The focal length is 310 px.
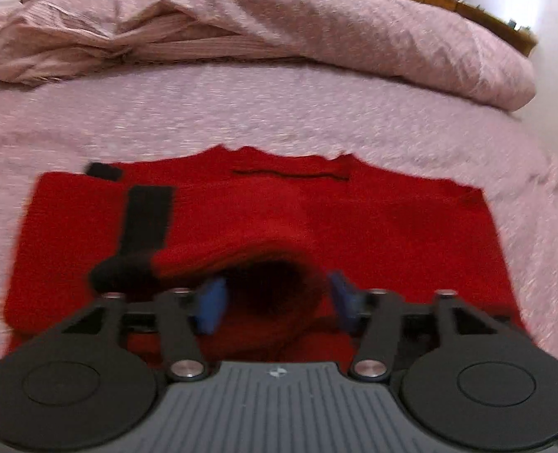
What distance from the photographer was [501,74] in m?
0.578

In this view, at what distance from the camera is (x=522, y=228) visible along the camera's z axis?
31.1 cm

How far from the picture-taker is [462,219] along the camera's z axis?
0.887 feet

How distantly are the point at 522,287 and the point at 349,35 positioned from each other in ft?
1.646

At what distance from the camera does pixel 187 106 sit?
0.380m

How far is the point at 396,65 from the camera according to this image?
1.764 ft

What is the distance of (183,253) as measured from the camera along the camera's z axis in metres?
0.145

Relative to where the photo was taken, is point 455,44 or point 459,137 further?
point 455,44

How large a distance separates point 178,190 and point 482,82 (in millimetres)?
745

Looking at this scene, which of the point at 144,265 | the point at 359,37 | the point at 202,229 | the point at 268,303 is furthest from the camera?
the point at 359,37

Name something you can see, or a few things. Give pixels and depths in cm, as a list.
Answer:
- black cuff (127, 271): 14.0 cm
- rumpled pink duvet (238, 14): 43.5 cm

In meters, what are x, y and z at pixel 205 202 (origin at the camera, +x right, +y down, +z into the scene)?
(-0.050, -0.016, 0.209)

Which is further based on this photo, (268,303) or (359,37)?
(359,37)

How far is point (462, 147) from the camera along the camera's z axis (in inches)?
17.01

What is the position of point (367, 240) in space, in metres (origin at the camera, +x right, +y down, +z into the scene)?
(0.072, 0.012, 0.244)

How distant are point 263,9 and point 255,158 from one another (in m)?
0.334

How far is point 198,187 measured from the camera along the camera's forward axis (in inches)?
8.65

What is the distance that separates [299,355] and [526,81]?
92.3 cm
